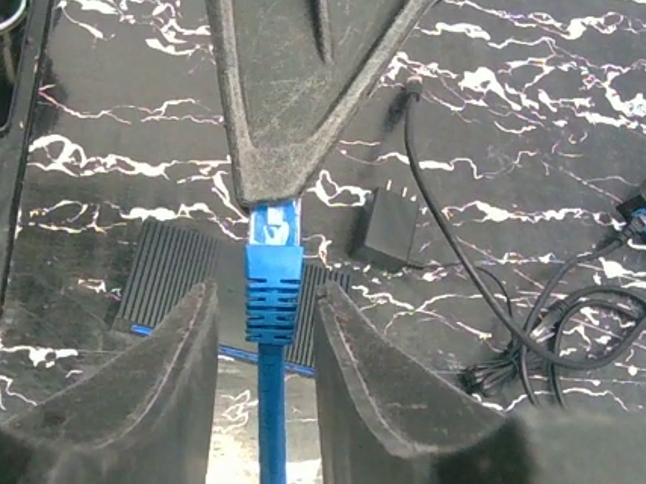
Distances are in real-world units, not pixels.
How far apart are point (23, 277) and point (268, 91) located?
0.30 metres

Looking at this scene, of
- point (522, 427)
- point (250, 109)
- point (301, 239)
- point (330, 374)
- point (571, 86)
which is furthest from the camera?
point (571, 86)

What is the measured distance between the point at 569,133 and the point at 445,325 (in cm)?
22.7

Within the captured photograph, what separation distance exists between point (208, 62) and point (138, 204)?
13.0 cm

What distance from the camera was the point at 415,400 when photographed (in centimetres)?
8.3

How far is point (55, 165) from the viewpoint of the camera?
0.42m

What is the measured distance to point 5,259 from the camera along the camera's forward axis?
0.39 metres

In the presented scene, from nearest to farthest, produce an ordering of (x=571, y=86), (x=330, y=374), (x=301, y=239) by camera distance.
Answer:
(x=330, y=374), (x=301, y=239), (x=571, y=86)

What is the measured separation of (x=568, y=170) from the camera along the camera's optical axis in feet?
1.86

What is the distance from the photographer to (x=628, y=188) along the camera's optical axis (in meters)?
0.58

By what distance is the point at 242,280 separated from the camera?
43.1 cm

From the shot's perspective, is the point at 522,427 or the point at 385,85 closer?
the point at 522,427

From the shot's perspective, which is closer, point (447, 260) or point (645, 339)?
point (447, 260)

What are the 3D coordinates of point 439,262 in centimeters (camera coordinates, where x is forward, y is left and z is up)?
(49.0, -8.4, -1.4)

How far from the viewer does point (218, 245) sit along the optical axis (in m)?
0.43

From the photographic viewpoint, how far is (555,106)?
59.0cm

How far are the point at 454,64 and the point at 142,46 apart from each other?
265mm

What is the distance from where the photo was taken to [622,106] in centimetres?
61.7

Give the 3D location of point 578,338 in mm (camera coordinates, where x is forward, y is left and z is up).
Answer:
(508, -190, -71)

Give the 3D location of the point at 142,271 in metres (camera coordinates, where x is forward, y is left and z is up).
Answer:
(0.413, 0.115, -0.019)

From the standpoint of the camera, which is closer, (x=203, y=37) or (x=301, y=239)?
(x=301, y=239)

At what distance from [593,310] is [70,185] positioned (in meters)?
0.40

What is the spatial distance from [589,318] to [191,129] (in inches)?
13.05
